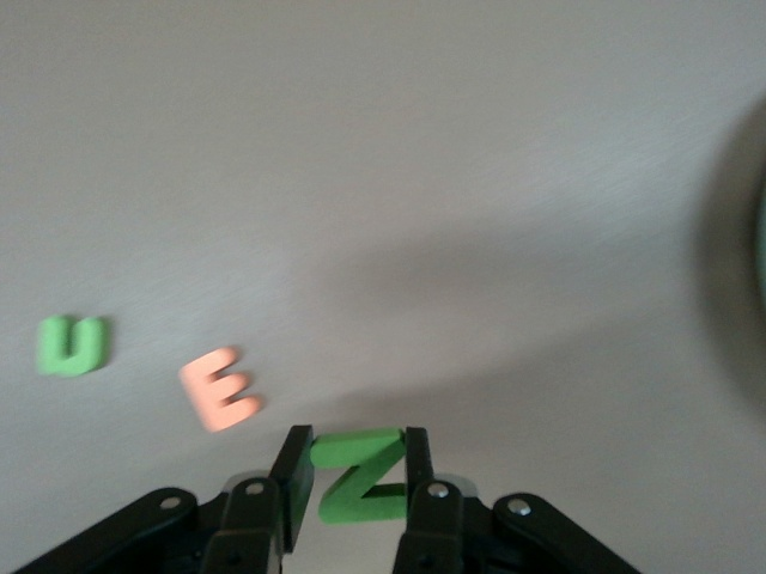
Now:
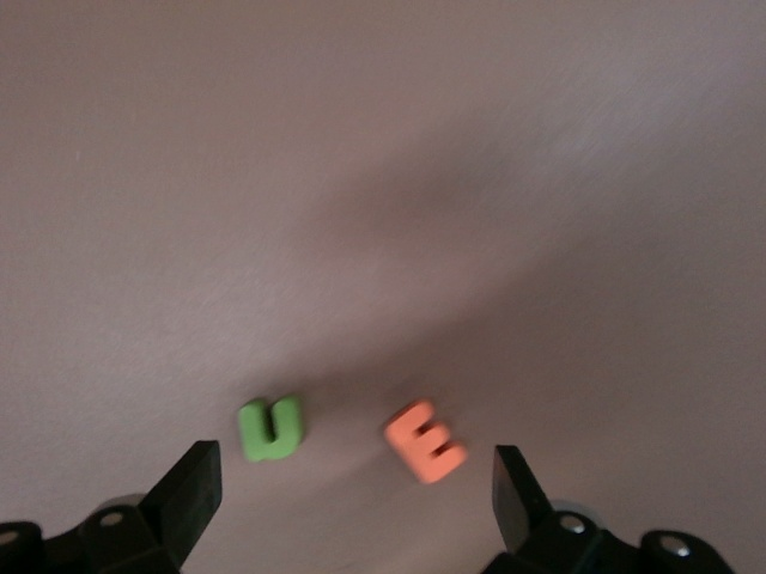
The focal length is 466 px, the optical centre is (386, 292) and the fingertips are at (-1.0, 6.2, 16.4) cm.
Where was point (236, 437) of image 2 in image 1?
[32, 345]
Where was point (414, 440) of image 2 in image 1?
[206, 384]
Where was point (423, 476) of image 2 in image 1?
[208, 422]
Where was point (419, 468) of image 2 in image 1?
[206, 413]
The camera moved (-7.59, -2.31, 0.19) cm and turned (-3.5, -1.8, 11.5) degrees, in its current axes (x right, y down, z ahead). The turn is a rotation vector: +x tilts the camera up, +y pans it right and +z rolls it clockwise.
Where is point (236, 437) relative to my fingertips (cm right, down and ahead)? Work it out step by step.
In image 1: (32, 345)
Lens distortion: small
Without the rotation = (32, 345) rotated by (3.5, 1.8, -11.5) degrees = (72, 381)
Disparity in x = 72 - 236 = -164 px
Pixels from centre = 72 - 386 = -314 px
Depth = (focal length · move right - pixels from centre · move ahead) / disparity = (466 · (-7.59) - (-314) · 0.19) / (-164) = (-3536.94 - (-59.66)) / (-164) = -3477.28 / (-164) = 21.2 cm
Right of the camera = (x - centre x) · depth / focal length = (236 - 386) · 21.2 / 466 = -6.8 cm
Down from the camera = (y - centre y) · depth / focal length = (437 - 292) · 21.2 / 466 = 6.6 cm
Offset = (right, down, depth) - fingertips = (-6.8, 6.6, 21.2) - (-1.0, 6.2, 16.4) = (-5.8, 0.4, 4.8) cm
Is that point where the fingertips would close? no
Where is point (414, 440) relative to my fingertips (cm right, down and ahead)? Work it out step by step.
In image 1: (206, 384)
Lens distortion: small
Without the rotation = (206, 384) rotated by (3.5, 1.8, -11.5) degrees = (243, 386)
Disparity in x = 243 - 414 = -171 px
Pixels from centre = 243 - 386 = -143 px
Depth = (focal length · move right - pixels from centre · move ahead) / disparity = (466 · (-7.59) - (-143) · 0.19) / (-171) = (-3536.94 - (-27.17)) / (-171) = -3509.77 / (-171) = 20.5 cm
Right of the camera = (x - centre x) · depth / focal length = (414 - 386) · 20.5 / 466 = 1.2 cm
Down from the camera = (y - centre y) · depth / focal length = (440 - 292) · 20.5 / 466 = 6.5 cm
Offset = (right, down, depth) - fingertips = (1.2, 6.5, 20.5) - (-1.0, 6.2, 16.4) = (2.2, 0.3, 4.1) cm
Is that point where the fingertips would close? no
